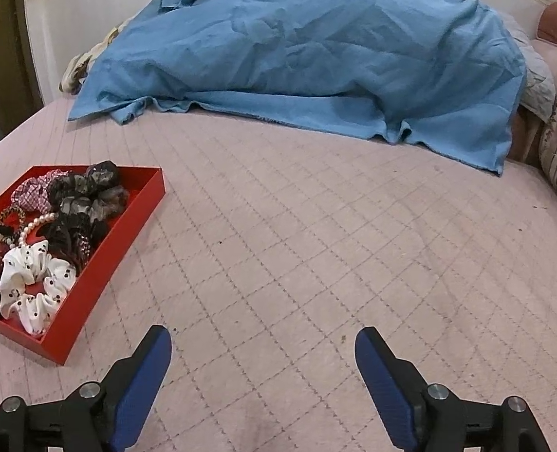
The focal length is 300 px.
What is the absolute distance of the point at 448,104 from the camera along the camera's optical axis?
19.29 inches

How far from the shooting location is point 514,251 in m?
0.291

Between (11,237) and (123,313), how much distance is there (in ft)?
0.628

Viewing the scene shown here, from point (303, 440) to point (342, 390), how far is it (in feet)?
0.148

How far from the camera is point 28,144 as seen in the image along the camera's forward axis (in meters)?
0.478

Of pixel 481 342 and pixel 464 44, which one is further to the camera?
pixel 464 44

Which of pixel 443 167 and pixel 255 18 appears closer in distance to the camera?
pixel 443 167

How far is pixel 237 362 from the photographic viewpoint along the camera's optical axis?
0.628 feet

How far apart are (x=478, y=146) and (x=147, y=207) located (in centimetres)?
57.5

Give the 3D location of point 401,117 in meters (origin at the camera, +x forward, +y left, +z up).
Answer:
(0.525, -0.242, 0.215)

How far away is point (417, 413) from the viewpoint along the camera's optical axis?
61mm

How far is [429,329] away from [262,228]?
18.6 cm

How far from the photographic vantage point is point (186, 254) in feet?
0.882

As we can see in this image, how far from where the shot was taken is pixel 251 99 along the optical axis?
53.8 cm

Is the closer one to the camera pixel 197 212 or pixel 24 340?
pixel 24 340

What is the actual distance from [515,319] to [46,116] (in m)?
1.011

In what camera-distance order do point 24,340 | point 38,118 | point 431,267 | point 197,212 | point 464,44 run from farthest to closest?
1. point 38,118
2. point 464,44
3. point 197,212
4. point 431,267
5. point 24,340

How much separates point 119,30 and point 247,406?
93.1 centimetres

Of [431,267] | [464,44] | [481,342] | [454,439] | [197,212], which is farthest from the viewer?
[464,44]

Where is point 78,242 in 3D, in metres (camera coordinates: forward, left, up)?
(0.215, 0.171, -0.011)

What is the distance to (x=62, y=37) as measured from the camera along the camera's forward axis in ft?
2.613

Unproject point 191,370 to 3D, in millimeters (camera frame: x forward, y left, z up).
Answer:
(182, 60, -99)

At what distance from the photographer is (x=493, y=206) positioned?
1.190 ft
